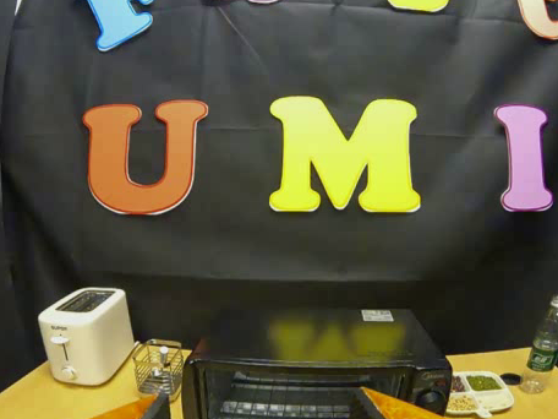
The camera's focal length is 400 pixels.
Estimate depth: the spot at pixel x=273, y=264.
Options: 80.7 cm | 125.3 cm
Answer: 80.7 cm
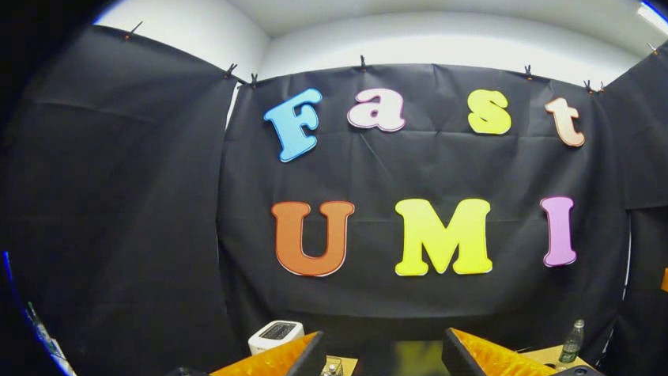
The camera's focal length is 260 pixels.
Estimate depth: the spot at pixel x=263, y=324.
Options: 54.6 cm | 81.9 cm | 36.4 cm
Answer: 81.9 cm
